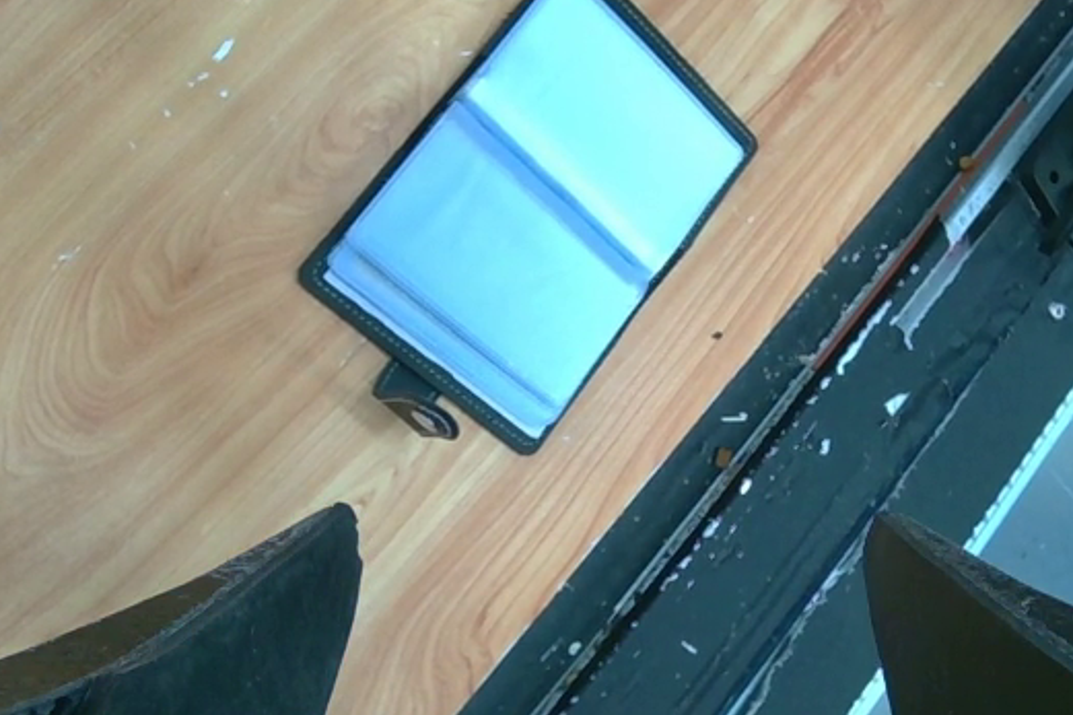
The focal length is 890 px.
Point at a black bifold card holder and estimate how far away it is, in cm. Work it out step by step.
Position in the image: (509, 240)
Opposite edges: (420, 125), (637, 306)
Apparent size = √((637 − 420)² + (306 − 125)²) = 283 px
Real size ≈ 9.9 cm
Depth = focal length × real size / apparent size = 890 × 9.9 / 283 = 31.1 cm
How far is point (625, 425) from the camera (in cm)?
35.0
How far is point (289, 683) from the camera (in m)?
0.12
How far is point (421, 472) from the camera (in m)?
0.32
